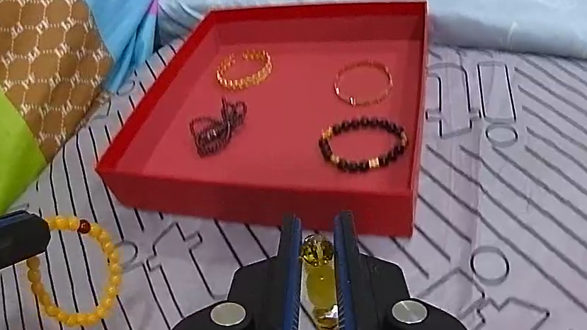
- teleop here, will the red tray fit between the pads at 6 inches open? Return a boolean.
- false
